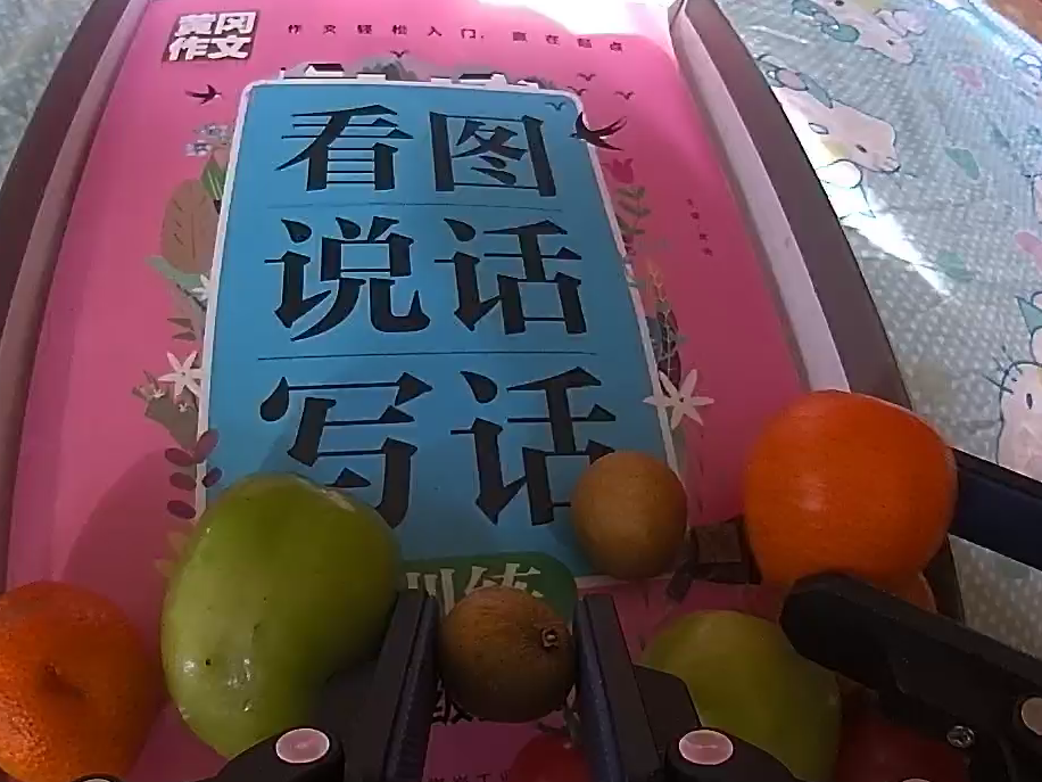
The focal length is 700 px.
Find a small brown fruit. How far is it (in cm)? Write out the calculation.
Pixel: (504, 645)
Edge pixels: (506, 587), (506, 721)
Size in the image = 721 - 587 = 134 px
True size ≈ 2.2 cm
Depth = focal length × true size / size in the image = 700 × 2.2 / 134 = 11.5 cm
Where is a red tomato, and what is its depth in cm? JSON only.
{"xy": [548, 779], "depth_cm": 11.1}
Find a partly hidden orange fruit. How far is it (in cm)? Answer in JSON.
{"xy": [61, 682], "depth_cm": 9.1}
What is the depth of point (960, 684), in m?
0.087
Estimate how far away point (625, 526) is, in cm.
13.8
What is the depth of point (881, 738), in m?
0.111
